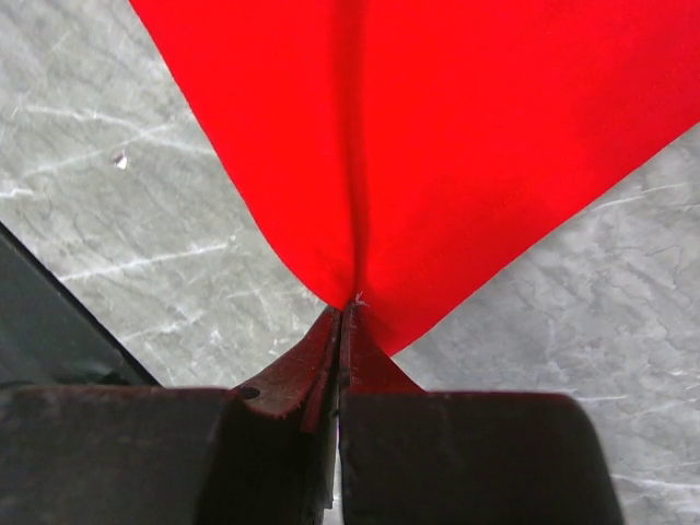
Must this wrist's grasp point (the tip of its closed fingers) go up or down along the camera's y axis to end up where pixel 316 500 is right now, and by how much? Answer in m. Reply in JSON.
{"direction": "down", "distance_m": 0.023}

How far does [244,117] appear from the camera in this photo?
16.3 centimetres

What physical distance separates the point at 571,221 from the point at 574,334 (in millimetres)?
51

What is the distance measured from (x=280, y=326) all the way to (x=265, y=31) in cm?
12.4

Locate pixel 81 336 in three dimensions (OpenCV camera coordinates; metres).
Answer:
(-0.143, 0.039, 0.221)

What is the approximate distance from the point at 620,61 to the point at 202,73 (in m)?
0.146

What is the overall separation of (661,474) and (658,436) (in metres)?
0.024

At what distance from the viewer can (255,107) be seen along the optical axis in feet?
0.527

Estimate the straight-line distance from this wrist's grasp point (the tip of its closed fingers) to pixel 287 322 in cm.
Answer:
6.0

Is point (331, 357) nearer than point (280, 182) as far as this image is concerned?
Yes

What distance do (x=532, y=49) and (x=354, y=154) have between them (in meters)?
0.070

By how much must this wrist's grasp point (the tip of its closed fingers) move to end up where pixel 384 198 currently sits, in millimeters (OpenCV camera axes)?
(15, -42, 18)

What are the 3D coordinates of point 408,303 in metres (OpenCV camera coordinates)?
(0.021, 0.018, 0.183)

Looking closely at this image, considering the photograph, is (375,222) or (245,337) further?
(245,337)

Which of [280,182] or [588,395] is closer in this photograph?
[280,182]

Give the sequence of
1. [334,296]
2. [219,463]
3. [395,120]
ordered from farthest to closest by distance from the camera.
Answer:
[334,296]
[395,120]
[219,463]

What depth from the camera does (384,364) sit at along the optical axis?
91 millimetres

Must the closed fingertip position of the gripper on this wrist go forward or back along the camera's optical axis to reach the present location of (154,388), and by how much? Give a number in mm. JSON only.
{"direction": "back", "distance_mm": 115}

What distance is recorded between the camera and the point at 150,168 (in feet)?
0.596

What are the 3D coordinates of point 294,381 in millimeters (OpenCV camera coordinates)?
(-12, 23, 82)

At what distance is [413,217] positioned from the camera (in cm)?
16.9

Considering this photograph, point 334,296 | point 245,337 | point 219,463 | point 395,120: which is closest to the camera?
point 219,463

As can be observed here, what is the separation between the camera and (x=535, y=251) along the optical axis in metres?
0.173

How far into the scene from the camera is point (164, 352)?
219mm

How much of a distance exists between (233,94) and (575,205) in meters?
0.135

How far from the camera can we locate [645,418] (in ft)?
0.643

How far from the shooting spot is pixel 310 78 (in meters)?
0.153
